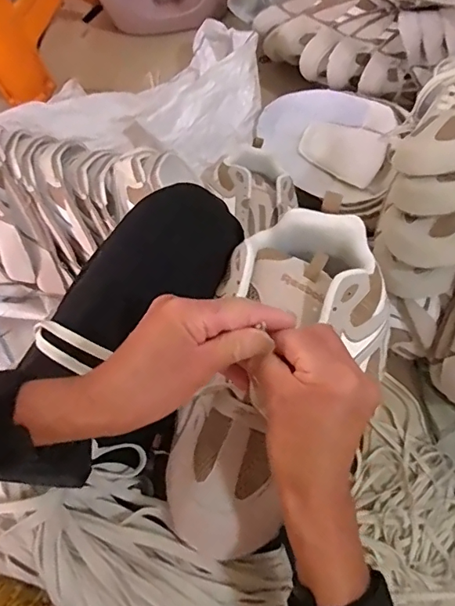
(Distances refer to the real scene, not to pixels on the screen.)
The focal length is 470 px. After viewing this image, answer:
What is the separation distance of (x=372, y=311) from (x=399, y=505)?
0.425 metres

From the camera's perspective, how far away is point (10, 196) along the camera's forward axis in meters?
0.601

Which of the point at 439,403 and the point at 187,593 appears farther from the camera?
the point at 439,403

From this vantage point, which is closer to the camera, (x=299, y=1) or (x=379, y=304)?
(x=379, y=304)

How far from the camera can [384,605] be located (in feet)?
0.863

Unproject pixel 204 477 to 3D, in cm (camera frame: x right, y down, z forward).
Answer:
(-1.6, 11.7, 32.7)

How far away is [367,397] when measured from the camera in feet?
0.844

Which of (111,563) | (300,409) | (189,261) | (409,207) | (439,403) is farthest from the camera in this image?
(439,403)

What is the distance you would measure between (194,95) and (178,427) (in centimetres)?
56.1

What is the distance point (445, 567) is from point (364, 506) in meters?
0.124

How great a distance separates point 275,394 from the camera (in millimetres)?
268

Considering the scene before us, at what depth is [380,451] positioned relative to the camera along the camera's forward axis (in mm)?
704

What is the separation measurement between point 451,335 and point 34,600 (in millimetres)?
537

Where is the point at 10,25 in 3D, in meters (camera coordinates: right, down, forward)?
(-0.386, -0.496, 0.805)

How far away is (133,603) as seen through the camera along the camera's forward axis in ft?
1.027

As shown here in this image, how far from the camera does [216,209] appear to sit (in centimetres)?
41.4

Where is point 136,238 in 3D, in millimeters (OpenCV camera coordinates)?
(-76, -55, 392)

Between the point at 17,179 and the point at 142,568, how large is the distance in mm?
482

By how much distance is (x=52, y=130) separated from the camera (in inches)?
28.56

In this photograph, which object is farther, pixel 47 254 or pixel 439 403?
pixel 439 403

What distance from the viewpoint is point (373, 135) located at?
2.369 feet

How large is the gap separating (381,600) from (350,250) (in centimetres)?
24.2

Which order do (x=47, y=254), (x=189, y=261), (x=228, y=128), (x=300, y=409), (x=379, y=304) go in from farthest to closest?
(x=228, y=128)
(x=47, y=254)
(x=189, y=261)
(x=379, y=304)
(x=300, y=409)
